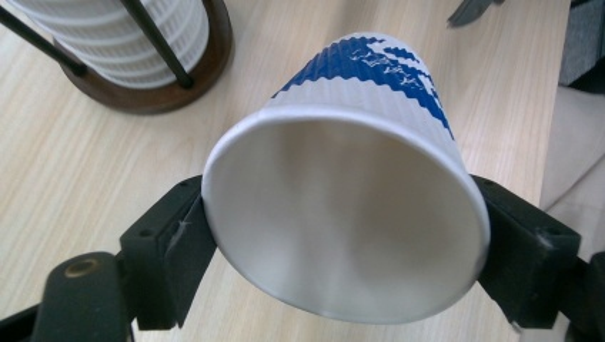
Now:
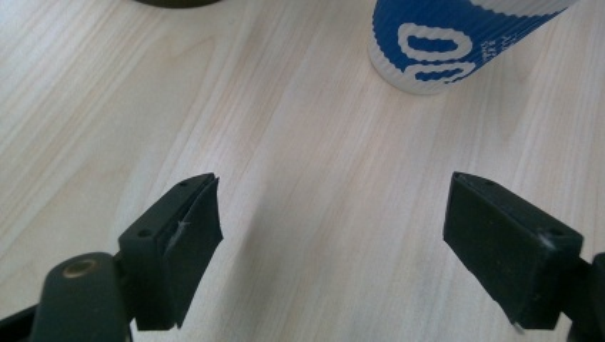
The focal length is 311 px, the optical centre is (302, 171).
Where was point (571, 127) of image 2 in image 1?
[495, 179]
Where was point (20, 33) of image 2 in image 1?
[31, 157]
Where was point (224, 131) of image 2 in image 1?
hidden
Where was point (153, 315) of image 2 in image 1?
on the gripper
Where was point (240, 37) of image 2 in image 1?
[214, 135]
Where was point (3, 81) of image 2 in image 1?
[25, 202]
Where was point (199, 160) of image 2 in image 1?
hidden
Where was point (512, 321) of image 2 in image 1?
on the gripper
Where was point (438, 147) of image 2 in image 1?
hidden
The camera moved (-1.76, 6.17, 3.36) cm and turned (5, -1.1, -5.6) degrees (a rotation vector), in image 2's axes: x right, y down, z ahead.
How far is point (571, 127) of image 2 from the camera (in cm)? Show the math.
Same point in image 1: (495, 179)
Lens distortion: small
Corrected for the turn = (495, 179) rotated by (-5, 1.1, 5.6) degrees = (502, 226)
Disparity in y = 226 - 127 = 99 px
Pixels from centre = 226 - 171 = 55 px
Depth = (focal length * move down - pixels from centre * move ahead) / disparity = (311 * 6.17 - 55 * 3.36) / 99 = (1918.87 - 184.8) / 99 = 1734.07 / 99 = 17.5 cm
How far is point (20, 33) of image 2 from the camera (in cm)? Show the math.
Same point in image 1: (31, 157)
Lens distortion: small
Corrected for the turn = (31, 157) rotated by (-5, 1.1, 5.6) degrees = (44, 159)
Disparity in y = 159 - 33 = 126 px
Pixels from centre = 159 - 171 = -12 px
Depth = (focal length * move down - pixels from centre * move ahead) / disparity = (311 * 6.17 - (-12) * 3.36) / 126 = (1918.87 - (-40.32)) / 126 = 1959.19 / 126 = 15.5 cm
